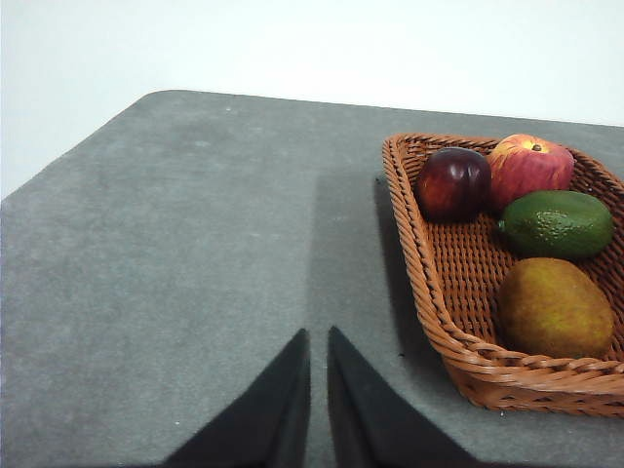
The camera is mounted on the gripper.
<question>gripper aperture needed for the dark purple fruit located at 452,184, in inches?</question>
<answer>2.4</answer>
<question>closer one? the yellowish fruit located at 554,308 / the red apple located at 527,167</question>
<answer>yellowish fruit</answer>
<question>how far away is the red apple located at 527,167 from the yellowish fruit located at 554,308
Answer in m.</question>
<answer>0.158</answer>
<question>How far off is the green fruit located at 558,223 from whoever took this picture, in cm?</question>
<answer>32.2</answer>
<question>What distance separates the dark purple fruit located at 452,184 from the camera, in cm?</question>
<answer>36.2</answer>
